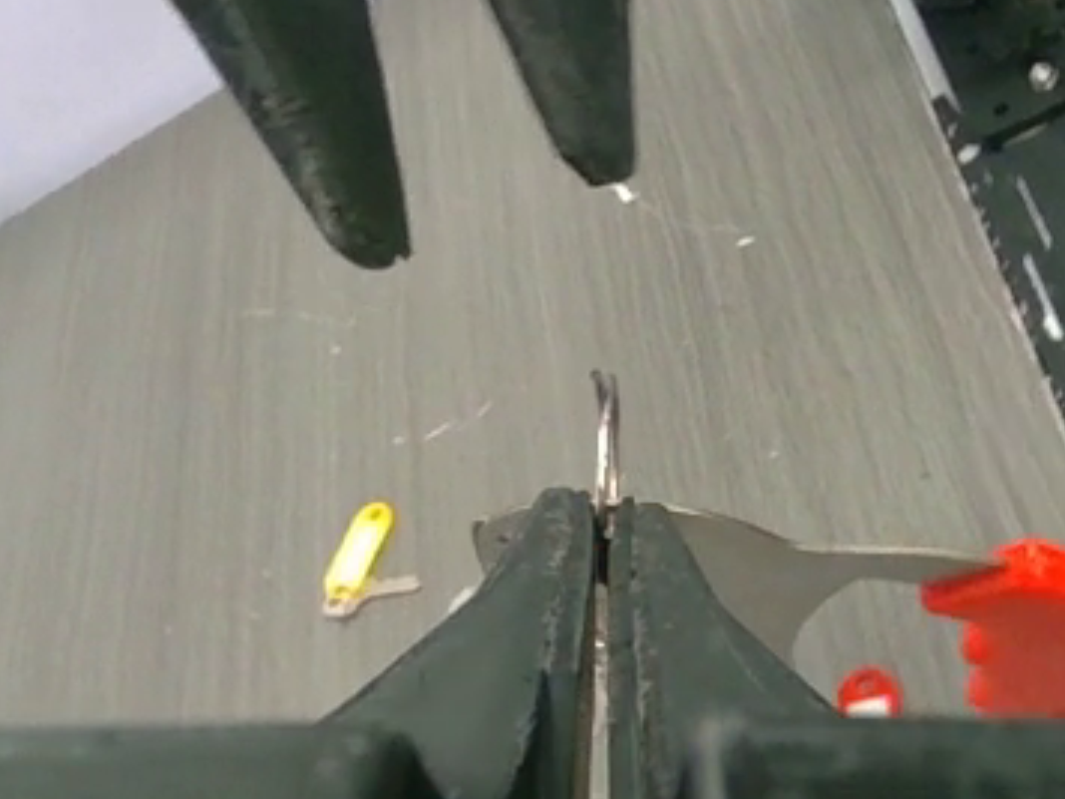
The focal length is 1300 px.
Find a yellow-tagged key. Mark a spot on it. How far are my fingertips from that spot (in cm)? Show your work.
Where the fingertips would meet: pixel (594, 522), depth ≈ 14.9 cm
Yellow-tagged key: pixel (357, 555), depth ≈ 60.0 cm
Forward = object depth − fingertip depth = 60.0 − 14.9 = 45.1 cm
Right of the fingertips ≈ -11.7 cm
Down from the fingertips ≈ 6.9 cm
Total distance = √(forward² + right² + down²) = √(45.1² + (-11.7)² + 6.9²) = 47.1 cm
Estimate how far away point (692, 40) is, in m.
0.670
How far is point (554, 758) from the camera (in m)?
0.079
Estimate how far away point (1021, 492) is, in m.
0.451
